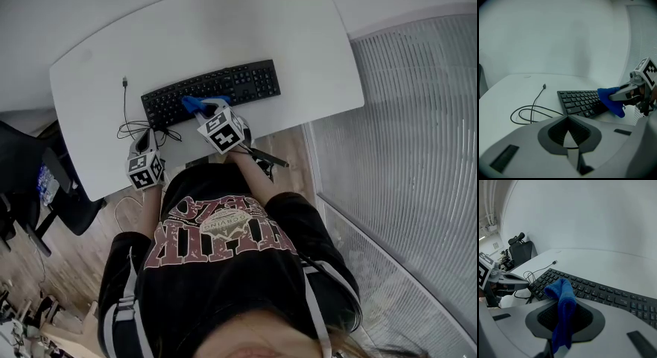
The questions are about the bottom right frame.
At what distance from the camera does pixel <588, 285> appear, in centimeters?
16 centimeters
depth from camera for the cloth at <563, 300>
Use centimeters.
8 centimeters
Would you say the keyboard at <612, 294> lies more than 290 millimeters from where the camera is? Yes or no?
no
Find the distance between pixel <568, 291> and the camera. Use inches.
4 inches
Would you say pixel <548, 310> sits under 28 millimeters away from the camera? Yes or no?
no
